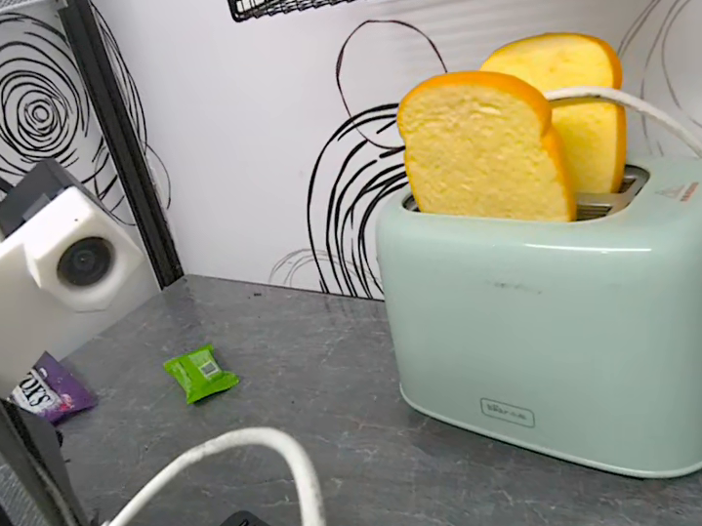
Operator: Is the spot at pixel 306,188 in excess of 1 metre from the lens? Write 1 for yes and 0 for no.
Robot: 0
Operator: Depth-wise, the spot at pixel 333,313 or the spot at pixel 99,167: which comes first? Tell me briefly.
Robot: The spot at pixel 333,313.
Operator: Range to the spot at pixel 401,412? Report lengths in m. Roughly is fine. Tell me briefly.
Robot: Depth: 0.54 metres.
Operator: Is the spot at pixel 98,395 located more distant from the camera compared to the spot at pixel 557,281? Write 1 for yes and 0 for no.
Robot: 1
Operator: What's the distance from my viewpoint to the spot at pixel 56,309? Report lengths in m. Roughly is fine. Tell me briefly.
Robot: About 0.23 metres.
